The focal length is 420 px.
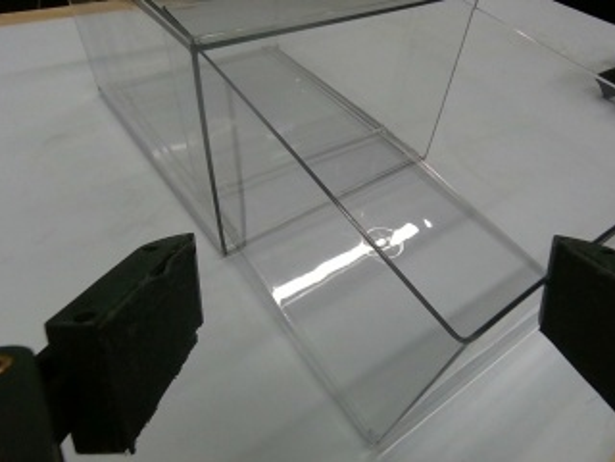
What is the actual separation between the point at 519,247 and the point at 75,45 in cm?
38.4

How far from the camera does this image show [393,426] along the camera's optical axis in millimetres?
169

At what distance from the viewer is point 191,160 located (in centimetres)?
20.3

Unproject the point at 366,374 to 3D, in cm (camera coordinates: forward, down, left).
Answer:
(18.2, 6.3, -2.6)

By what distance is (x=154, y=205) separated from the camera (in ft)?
0.799

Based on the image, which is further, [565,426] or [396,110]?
[396,110]

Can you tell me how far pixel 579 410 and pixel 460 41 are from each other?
0.643ft

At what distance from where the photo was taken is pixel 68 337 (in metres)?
0.063

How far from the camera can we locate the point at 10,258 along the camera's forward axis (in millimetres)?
211

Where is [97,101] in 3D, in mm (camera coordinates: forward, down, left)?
(307, -94, 152)

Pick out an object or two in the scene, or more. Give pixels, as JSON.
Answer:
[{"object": "drawer", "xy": [385, 239]}]

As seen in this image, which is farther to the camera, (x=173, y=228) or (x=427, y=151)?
(x=427, y=151)

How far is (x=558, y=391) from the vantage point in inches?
7.14

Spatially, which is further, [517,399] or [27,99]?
[27,99]

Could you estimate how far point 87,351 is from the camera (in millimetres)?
63

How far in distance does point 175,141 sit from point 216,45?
0.257 ft

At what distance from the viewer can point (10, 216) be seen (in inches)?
9.01

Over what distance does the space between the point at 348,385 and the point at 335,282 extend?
2.14 inches
